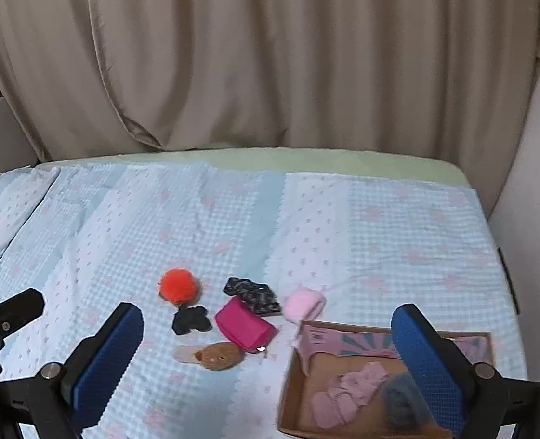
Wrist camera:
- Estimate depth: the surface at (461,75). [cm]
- That's 63.8 cm.
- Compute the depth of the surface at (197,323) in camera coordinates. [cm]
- About 51.3 cm.
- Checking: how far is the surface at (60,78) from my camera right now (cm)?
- 80.5 cm.
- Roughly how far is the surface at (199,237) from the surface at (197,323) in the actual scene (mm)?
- It comes to 219 mm.
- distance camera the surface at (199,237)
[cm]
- It's 67.1 cm away.
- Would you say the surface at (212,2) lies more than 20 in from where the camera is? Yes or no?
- Yes
